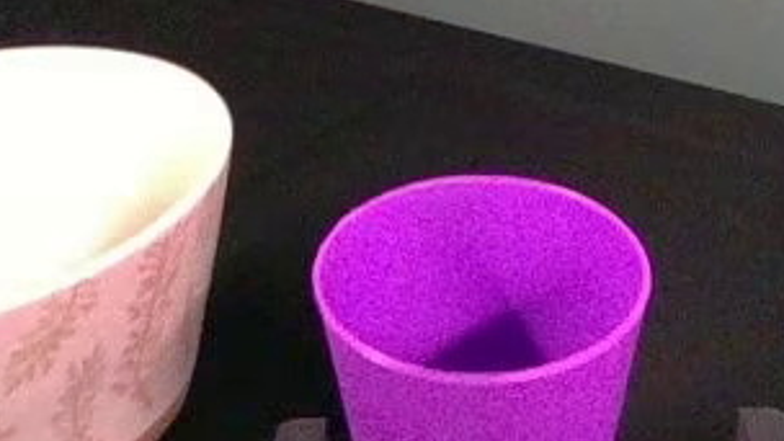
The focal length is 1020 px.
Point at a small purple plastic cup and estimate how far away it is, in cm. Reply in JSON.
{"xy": [478, 297], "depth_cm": 23.0}
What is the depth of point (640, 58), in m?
0.801
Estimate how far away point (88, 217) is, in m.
0.310
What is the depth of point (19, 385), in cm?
20.7
